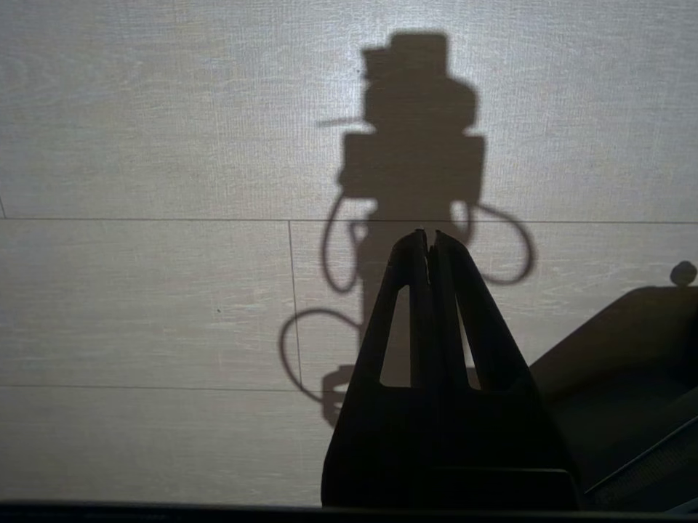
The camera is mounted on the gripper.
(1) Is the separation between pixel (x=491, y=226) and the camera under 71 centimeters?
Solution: Yes
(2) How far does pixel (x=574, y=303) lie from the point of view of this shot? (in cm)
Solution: 45.8 centimeters
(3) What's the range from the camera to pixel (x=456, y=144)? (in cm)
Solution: 42.0 centimeters
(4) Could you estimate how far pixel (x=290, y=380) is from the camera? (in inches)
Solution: 20.4 inches
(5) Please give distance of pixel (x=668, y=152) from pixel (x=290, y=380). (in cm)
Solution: 43.3 centimeters
